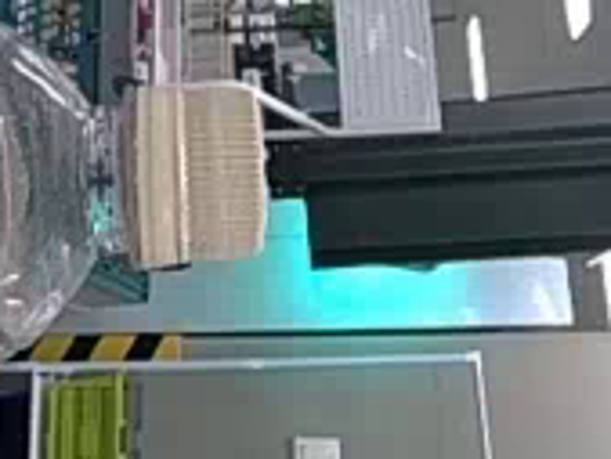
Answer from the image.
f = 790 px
As for the surface at [547, 262] and the surface at [1, 421], the farther away is the surface at [547, 262].
A straight line from the surface at [265, 428] to the surface at [1, 421] would be seventy-three centimetres long.
The camera depth at the surface at [573, 117] is one hundred sixty-nine centimetres.
The distance from the camera to the surface at [500, 428] is two hundred twenty-five centimetres.
The image puts the surface at [131, 399] at a depth of two hundred ten centimetres.
Along the camera's viewing axis, the surface at [265, 428] is two hundred twenty-six centimetres out.
The distance between the lens and the surface at [428, 442] is two hundred twenty-four centimetres.
